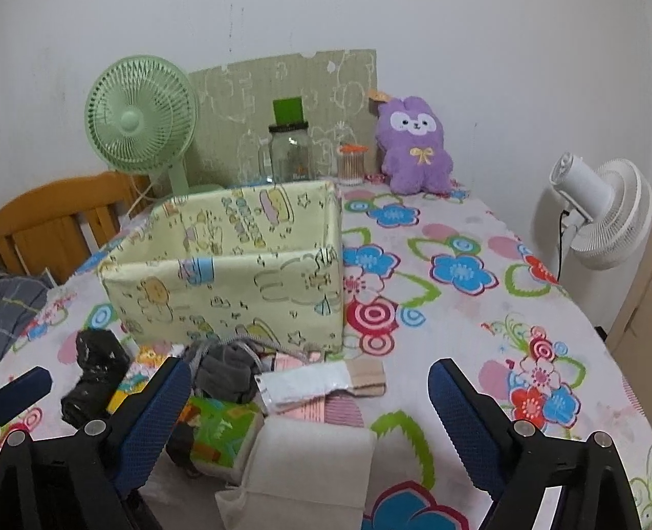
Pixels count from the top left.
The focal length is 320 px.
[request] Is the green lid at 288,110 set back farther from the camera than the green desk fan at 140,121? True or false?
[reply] true
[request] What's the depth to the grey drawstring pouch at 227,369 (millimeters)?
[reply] roughly 204 millimeters
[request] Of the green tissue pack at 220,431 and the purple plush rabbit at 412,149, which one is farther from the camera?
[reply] the purple plush rabbit
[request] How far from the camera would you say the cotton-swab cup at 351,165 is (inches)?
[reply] roughly 23.2 inches
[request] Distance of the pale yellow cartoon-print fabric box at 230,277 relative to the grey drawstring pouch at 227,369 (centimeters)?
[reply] roughly 6.5 centimeters
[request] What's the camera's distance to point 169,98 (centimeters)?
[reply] roughly 39.5 centimeters
